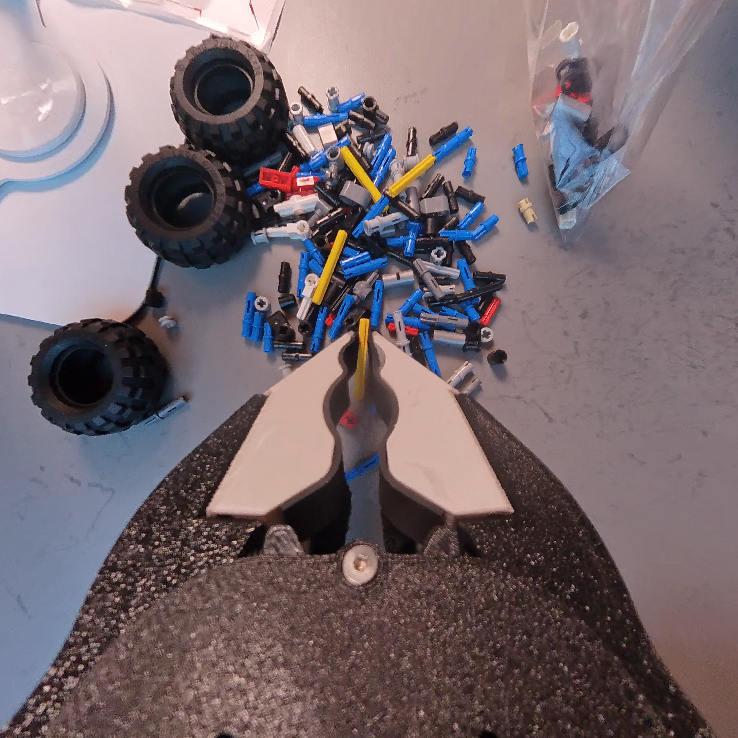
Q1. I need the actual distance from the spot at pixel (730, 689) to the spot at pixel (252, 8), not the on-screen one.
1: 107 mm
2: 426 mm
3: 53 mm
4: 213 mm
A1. 2

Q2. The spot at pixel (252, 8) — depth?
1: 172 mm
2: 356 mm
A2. 1

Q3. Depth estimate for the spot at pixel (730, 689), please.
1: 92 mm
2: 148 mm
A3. 2

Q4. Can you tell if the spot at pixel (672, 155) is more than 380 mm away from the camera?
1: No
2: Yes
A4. 1

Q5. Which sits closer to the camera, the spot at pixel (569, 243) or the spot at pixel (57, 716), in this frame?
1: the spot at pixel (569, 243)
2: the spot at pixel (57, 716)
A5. 2

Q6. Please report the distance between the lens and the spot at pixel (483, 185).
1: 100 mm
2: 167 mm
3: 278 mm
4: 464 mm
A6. 2

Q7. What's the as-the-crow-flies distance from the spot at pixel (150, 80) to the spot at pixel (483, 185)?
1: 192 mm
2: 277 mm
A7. 1

